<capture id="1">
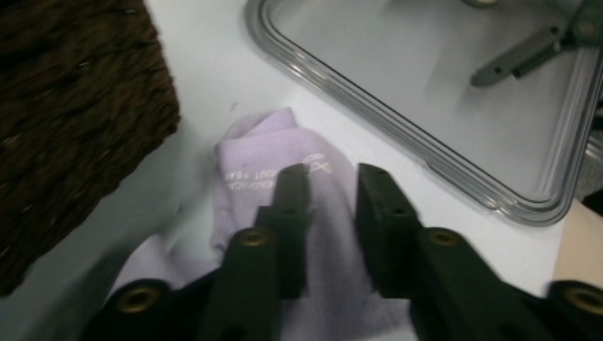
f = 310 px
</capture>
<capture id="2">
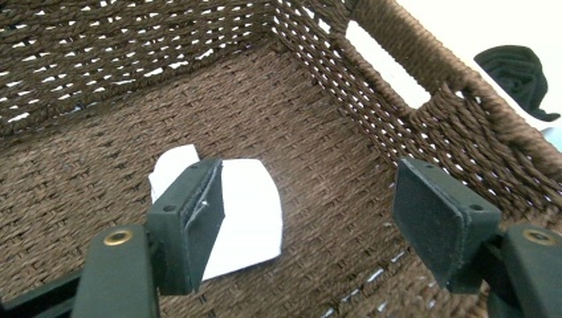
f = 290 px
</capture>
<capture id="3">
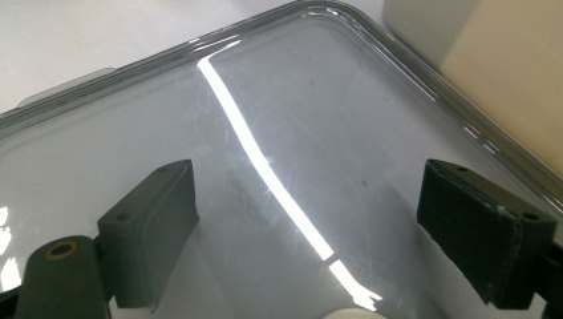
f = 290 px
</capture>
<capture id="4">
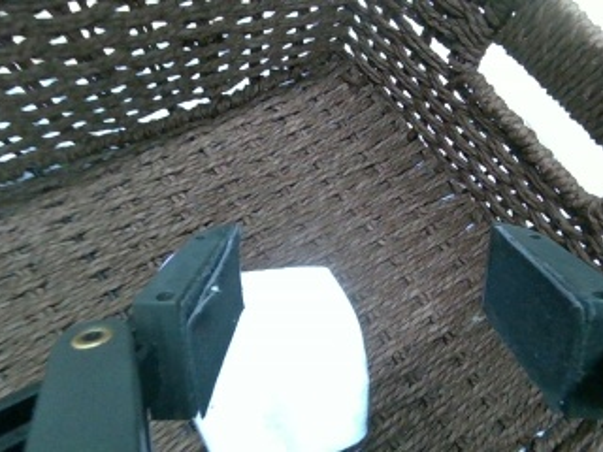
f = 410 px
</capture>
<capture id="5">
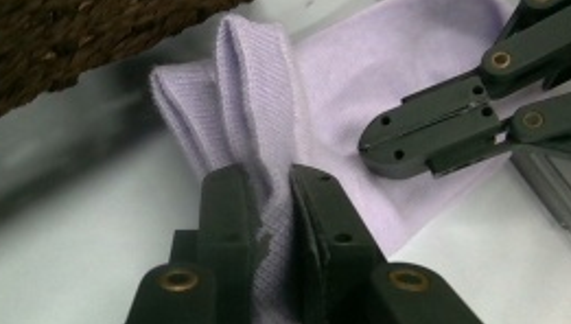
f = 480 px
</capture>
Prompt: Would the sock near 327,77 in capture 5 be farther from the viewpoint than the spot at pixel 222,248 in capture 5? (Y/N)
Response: Y

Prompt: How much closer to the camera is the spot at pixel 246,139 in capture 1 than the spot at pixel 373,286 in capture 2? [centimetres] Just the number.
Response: 9.5

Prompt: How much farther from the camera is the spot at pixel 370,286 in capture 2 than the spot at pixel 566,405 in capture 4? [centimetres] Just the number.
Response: 14.3

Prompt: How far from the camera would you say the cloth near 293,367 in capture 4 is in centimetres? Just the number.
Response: 17.5

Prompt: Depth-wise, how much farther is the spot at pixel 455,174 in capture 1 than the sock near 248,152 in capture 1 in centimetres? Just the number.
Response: 3.9

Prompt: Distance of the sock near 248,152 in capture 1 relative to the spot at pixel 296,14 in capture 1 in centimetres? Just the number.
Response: 10.3

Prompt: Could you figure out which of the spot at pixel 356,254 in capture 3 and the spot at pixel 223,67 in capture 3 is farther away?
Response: spot at pixel 223,67 in capture 3

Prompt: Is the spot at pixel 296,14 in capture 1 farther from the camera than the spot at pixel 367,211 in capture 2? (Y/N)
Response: N

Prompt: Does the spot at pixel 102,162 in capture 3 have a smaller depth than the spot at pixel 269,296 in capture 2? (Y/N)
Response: Y

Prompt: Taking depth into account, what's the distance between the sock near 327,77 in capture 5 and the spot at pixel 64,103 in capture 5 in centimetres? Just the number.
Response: 8.6

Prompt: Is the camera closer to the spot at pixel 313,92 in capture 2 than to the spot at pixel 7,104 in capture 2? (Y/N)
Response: N

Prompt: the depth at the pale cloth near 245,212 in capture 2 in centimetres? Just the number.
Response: 20.6

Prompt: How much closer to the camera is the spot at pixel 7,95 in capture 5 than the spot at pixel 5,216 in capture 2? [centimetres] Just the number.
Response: 8.4

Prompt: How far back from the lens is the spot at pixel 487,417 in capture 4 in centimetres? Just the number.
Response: 19.2

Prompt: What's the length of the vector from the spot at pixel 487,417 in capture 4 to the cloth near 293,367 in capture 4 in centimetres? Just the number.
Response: 10.1

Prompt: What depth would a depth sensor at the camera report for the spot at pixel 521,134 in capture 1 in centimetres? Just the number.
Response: 17.6

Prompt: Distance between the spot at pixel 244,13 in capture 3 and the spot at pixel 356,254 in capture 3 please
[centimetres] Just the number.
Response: 14.0

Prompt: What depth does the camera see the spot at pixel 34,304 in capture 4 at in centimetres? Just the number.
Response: 19.2

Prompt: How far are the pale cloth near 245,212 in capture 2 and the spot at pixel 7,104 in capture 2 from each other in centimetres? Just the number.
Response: 18.8

